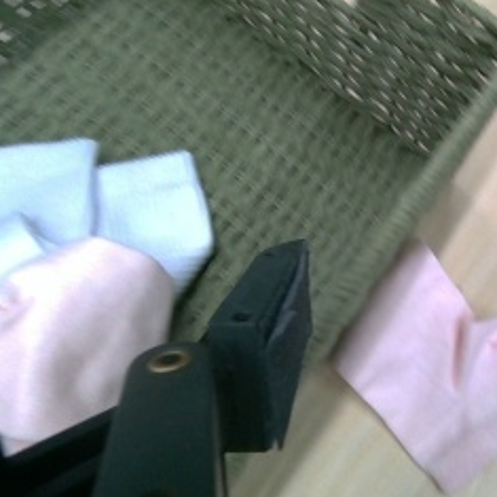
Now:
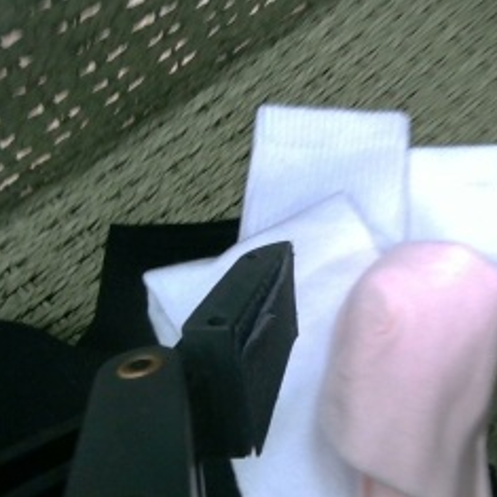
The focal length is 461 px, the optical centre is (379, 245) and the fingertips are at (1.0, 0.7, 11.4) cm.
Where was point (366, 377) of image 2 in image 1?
out of view
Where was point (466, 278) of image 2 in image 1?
[100, 263]
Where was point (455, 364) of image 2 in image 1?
[79, 331]
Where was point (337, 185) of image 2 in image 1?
[25, 207]
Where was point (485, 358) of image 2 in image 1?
[123, 323]
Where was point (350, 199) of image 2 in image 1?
[24, 218]
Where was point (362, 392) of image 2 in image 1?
out of view
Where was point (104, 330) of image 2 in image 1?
out of view
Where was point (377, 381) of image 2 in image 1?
out of view
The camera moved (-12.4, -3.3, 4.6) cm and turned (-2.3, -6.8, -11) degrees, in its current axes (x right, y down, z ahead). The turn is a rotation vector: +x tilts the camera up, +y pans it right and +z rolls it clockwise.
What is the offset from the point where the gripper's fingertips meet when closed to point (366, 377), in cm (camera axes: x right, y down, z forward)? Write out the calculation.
In image 1: out of view, so can't triangulate
Depth by eye ≈ 13.7 cm
Right of the camera = (x - centre x) × depth / focal length = (366 - 379) × 13.7 / 461 = -0.4 cm
Down from the camera = (y - centre y) × depth / focal length = (377 - 245) × 13.7 / 461 = 3.9 cm
From the fingertips = (right, down, depth) - fingertips = (-0.4, 3.9, 13.7) - (1.0, 0.7, 11.4) = (-1.4, 3.2, 2.3) cm
If I closed now, would that point be between the fingertips? no
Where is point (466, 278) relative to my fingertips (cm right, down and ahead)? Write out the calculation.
In image 1: (100, 263)
Lens distortion: small
Corrected for the turn = (100, 263) rotated by (2.3, 6.8, 11) degrees = (173, 199)
Shift in x = 173 - 466 = -293 px
Pixels from centre = 173 - 379 = -206 px
Depth = (focal length × move right - pixels from centre × move ahead) / shift = (461 × (-12.4) - (-206) × 4.6) / (-293) = (-5716.4 - (-947.6)) / (-293) = -4768.8 / (-293) = 16.3 cm
Right of the camera = (x - centre x) × depth / focal length = (466 - 379) × 16.3 / 461 = 3.1 cm
Down from the camera = (y - centre y) × depth / focal length = (278 - 245) × 16.3 / 461 = 1.2 cm
From the fingertips = (right, down, depth) - fingertips = (3.1, 1.2, 16.3) - (1.0, 0.7, 11.4) = (2.1, 0.5, 4.9) cm
If I closed now, would that point be between the fingertips? no
